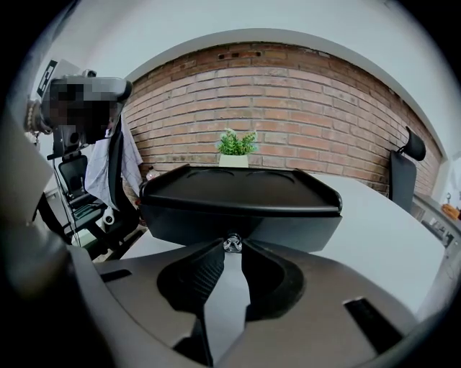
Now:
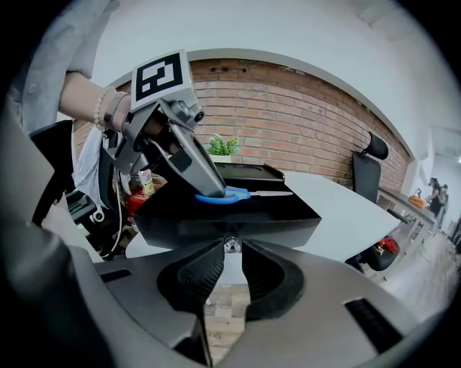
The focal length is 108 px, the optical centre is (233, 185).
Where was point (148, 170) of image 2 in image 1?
[156, 173]
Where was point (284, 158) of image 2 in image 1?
[314, 157]
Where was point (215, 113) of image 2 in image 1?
[227, 105]
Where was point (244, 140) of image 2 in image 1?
[264, 135]
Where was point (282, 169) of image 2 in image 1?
[311, 171]
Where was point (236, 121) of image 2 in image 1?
[253, 113]
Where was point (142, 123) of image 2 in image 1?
moved
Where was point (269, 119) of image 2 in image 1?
[293, 109]
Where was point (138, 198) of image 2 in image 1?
hidden
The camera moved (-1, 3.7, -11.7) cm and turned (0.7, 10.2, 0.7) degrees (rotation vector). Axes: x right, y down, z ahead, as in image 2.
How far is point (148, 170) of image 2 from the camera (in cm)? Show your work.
Same point in image 1: (156, 173)
Lens distortion: too large to triangulate
Depth by eye ≈ 64.3 cm
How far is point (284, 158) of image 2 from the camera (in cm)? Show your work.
Same point in image 1: (314, 157)
Lens distortion: too large to triangulate
Depth by eye ≈ 69.6 cm
